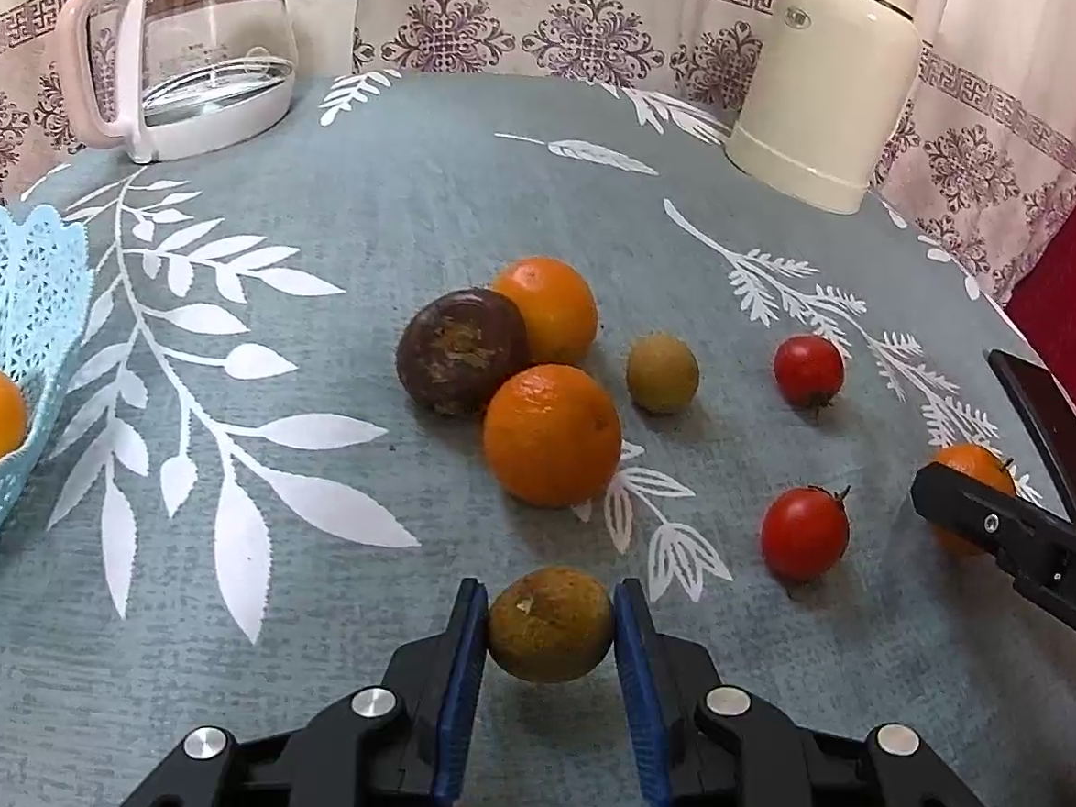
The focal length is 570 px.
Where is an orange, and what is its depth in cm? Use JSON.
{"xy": [552, 436], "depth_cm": 14.5}
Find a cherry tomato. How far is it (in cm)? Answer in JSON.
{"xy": [805, 533], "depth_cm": 15.0}
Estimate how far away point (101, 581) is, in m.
0.123
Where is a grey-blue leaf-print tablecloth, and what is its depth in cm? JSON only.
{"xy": [326, 666], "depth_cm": 12.4}
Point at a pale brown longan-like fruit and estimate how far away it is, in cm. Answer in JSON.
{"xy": [661, 372], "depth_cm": 18.5}
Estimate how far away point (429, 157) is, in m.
0.307
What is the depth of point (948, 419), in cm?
22.5
